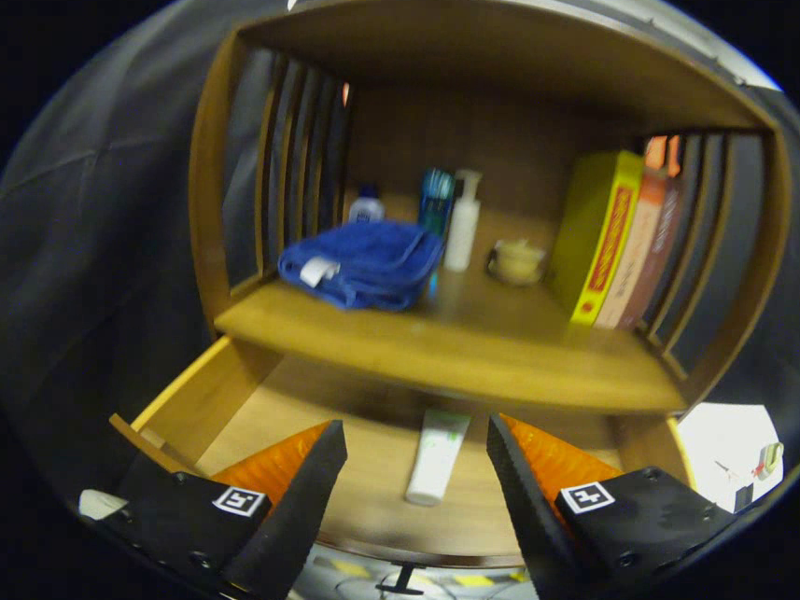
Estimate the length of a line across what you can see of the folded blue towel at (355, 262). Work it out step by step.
True span ~ 20.3 cm
Endpoints: (279, 259), (437, 266)
Span in the image = sqrt((437 - 279)**2 + (266 - 259)**2) = 158 px
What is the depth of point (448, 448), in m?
0.291
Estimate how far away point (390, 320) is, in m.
0.345
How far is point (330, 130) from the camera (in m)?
0.404
